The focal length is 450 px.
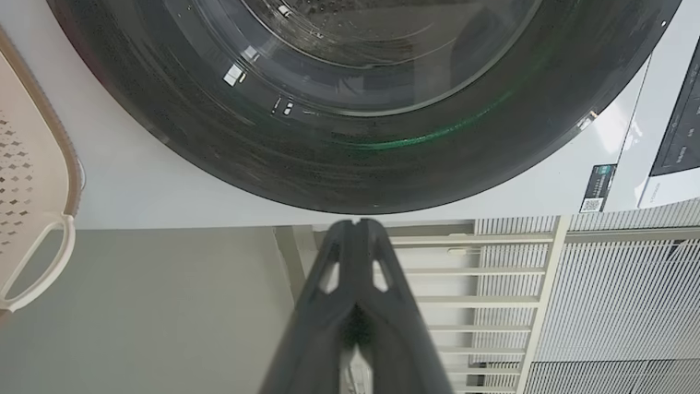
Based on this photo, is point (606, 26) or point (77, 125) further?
point (77, 125)

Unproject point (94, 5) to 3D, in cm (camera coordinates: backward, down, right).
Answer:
(-34.4, -15.0, -20.1)

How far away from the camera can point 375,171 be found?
0.435m

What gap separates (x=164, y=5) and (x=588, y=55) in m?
0.349

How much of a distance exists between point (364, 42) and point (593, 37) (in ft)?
0.637

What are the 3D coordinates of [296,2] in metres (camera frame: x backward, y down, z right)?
(-0.410, -0.181, -0.050)

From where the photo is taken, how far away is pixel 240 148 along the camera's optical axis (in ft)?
1.401

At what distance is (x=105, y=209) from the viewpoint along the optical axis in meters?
0.524

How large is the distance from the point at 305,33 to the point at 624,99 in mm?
305

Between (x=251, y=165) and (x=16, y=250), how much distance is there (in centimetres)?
24.5

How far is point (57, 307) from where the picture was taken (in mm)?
678

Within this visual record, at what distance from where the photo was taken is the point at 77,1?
1.112 feet

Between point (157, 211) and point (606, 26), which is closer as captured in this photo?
point (606, 26)

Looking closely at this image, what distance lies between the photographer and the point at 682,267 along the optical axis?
70.17 inches

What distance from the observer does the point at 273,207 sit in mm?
511

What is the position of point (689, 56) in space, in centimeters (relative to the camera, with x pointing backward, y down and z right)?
(-39.0, -12.5, 30.5)

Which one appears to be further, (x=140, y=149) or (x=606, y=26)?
(x=140, y=149)

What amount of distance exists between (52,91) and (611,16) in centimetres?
49.4

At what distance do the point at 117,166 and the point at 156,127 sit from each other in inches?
4.61

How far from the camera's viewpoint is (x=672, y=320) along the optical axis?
6.519ft

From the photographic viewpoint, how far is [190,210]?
51.9cm
